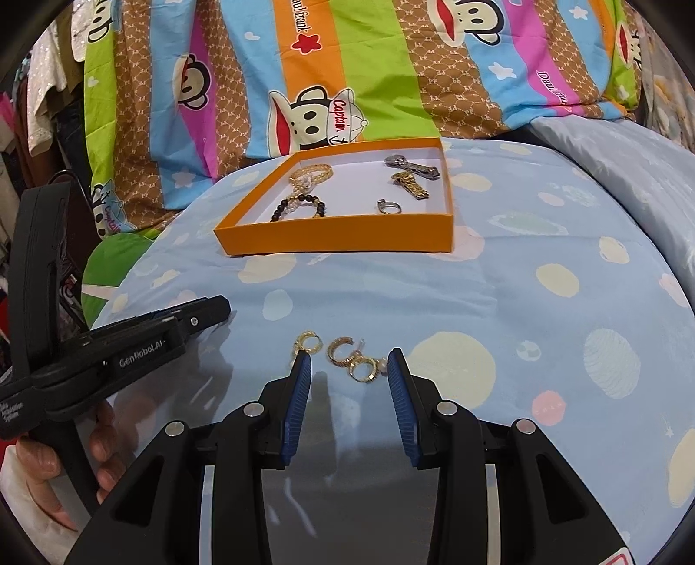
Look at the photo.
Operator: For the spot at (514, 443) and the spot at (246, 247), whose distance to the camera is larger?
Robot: The spot at (246, 247)
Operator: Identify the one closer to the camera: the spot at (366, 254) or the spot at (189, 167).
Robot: The spot at (366, 254)
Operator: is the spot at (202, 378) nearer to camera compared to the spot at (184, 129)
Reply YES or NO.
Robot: YES
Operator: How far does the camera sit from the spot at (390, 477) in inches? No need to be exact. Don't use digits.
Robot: Four inches
